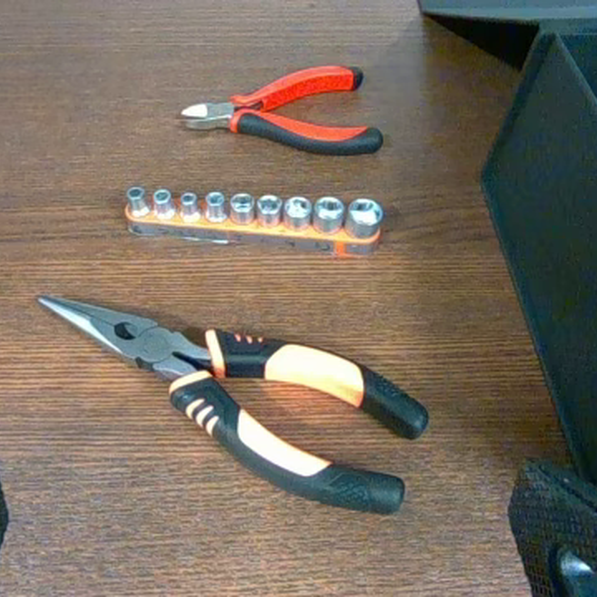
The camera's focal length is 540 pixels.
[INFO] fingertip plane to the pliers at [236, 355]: 0.109 meters
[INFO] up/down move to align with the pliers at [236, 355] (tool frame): down 0.040 meters
